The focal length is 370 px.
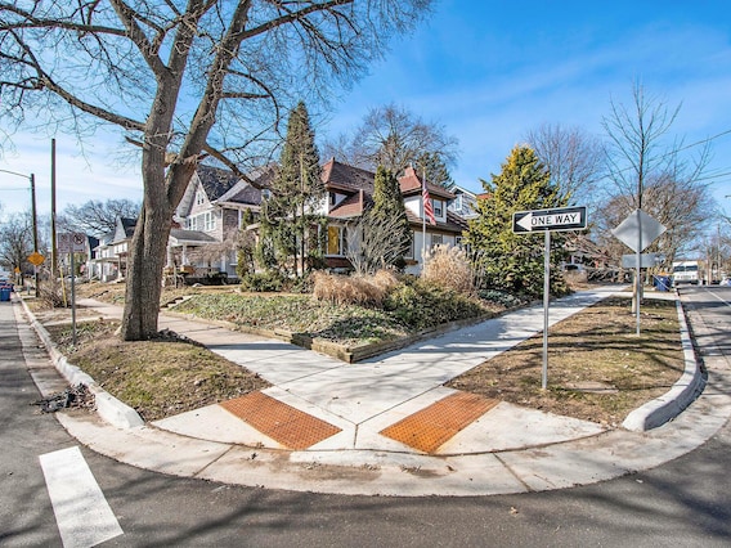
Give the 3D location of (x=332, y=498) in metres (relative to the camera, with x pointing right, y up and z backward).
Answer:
(-0.24, -1.65, -2.73)

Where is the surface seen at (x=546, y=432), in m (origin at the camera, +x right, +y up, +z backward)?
(1.82, -1.60, -3.77)

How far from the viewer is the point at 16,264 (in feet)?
198

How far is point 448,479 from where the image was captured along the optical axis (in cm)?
299

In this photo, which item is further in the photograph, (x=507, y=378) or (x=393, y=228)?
(x=393, y=228)

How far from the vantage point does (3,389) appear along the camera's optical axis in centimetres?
543

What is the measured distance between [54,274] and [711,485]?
903 inches

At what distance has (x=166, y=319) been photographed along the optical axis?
1191cm

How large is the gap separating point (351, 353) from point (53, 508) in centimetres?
434

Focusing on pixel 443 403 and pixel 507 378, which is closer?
pixel 443 403

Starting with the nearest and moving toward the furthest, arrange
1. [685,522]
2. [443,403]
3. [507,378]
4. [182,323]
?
[685,522] → [443,403] → [507,378] → [182,323]

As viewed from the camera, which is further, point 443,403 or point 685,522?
point 443,403

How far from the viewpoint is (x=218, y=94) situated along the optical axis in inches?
279

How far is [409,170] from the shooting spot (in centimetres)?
2599

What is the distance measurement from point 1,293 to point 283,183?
2252 cm

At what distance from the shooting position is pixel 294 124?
1562cm

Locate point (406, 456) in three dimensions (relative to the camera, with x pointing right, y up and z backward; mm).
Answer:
(363, -1637, -3340)

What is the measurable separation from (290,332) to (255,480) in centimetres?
513

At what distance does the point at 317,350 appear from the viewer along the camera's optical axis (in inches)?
283

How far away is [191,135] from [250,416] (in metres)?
5.58

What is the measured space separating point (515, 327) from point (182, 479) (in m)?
8.92

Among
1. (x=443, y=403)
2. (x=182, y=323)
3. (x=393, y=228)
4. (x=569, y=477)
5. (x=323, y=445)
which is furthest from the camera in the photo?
(x=393, y=228)

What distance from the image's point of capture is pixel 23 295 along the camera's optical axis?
2626 centimetres
